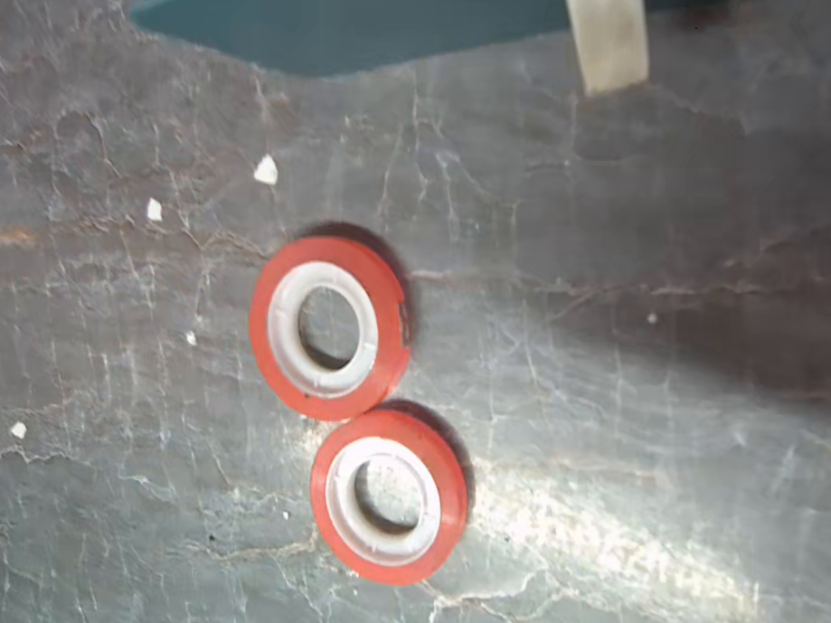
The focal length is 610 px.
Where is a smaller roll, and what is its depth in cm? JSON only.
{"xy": [393, 557], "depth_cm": 19.6}
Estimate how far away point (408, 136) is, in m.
0.179
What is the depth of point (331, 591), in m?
0.214
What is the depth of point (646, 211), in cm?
16.1
